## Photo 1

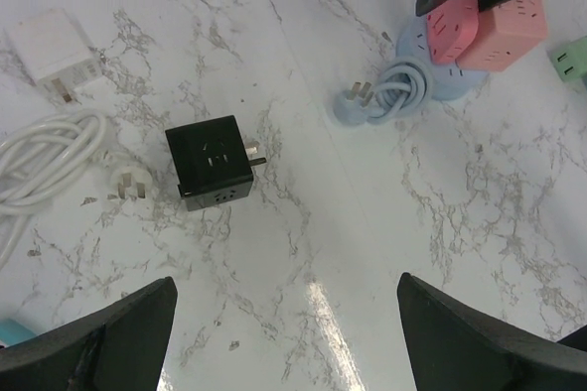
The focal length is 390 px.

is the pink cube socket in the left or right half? Right
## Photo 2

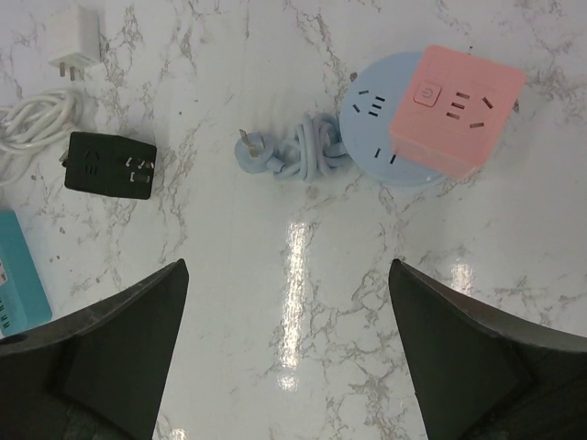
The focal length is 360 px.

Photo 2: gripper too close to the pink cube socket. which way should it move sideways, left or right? Left
